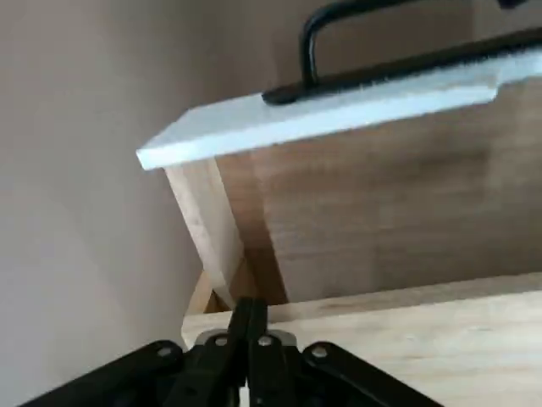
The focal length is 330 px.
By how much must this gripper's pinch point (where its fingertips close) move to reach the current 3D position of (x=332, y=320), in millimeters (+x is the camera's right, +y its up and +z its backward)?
(37, -3, -1)

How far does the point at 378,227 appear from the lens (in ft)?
0.72

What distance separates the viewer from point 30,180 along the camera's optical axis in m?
0.37

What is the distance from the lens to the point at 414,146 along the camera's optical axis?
0.19m

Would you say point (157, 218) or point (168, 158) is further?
point (157, 218)

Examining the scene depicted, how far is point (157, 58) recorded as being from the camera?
0.30 metres

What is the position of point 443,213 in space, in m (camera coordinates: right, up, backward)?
(0.110, -0.003, -0.211)

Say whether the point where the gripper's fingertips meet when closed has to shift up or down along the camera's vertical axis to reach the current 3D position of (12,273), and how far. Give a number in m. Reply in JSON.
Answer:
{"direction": "down", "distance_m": 0.037}

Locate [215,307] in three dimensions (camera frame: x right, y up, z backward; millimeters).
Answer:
(-33, -57, -188)

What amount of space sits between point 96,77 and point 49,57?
4.5 centimetres

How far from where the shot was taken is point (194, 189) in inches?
6.73

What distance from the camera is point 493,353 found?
16.1cm

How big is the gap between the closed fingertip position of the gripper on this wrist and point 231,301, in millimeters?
43

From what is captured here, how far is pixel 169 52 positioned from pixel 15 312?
17.23 inches

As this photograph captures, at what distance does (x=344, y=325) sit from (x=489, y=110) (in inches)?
5.62

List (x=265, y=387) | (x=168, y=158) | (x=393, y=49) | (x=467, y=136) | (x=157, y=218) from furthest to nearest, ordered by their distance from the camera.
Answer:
(x=157, y=218), (x=393, y=49), (x=467, y=136), (x=168, y=158), (x=265, y=387)

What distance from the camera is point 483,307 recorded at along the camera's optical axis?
0.487 ft

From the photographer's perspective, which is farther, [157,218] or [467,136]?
[157,218]

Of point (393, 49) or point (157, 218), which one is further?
point (157, 218)

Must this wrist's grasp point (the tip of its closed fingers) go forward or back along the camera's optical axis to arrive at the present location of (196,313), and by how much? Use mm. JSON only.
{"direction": "forward", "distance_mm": 21}

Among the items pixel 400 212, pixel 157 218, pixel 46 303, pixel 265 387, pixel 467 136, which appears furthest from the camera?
pixel 46 303

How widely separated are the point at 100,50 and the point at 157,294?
29.4 cm

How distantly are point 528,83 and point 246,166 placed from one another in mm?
161

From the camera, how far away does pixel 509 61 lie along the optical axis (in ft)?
0.39

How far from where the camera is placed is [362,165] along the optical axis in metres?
0.20

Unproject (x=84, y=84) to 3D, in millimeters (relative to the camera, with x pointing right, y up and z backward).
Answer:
(-183, 121, -317)

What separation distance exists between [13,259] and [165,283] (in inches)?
7.89
